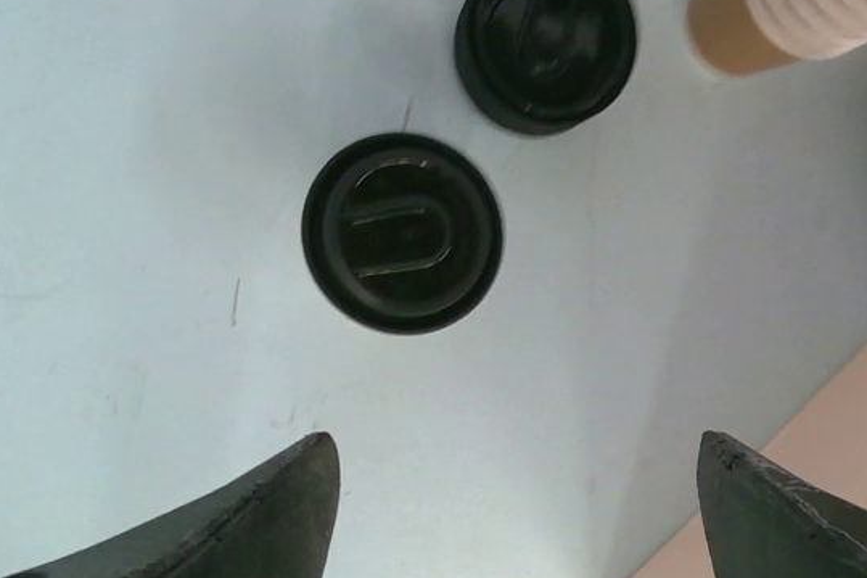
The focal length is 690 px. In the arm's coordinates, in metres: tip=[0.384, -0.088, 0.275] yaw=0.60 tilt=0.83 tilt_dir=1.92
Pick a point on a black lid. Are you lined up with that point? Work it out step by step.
Black lid: at (547, 39)
Where the gripper would land, going straight down: (400, 358)
Error right in the image ~ 0.074 m
Error up in the image ~ 0.169 m
Image right, in the arm's axes = (cos(yaw), sin(yaw)) = (cos(0.60), sin(0.60)) = (0.825, 0.565)
Image up, in the arm's axes = (-sin(yaw), cos(yaw)) = (-0.565, 0.825)
Move = error right * image right + error up * image up = 0.074 * (0.825, 0.565) + 0.169 * (-0.565, 0.825) = (-0.034, 0.181) m
Goal = tip + move = (0.384, -0.088) + (-0.034, 0.181) = (0.350, 0.093) m
Distance to move = sqrt((-0.034)**2 + 0.181**2) = 0.184 m
Lined up (within 0.02 m)? 0.184 >= 0.02, so no
